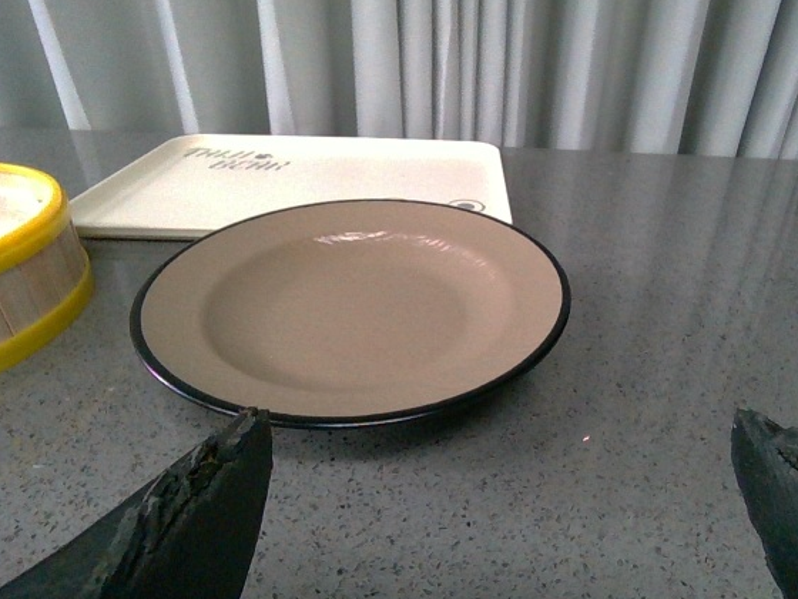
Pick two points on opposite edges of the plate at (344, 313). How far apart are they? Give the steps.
Real span ≈ 21.3 cm
Opposite edges: (131, 325), (569, 301)
Span in the image = √((569 − 131)² + (325 − 301)²) = 439 px
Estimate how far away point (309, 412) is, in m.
0.218
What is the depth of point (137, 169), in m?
0.609
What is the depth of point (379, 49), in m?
0.653
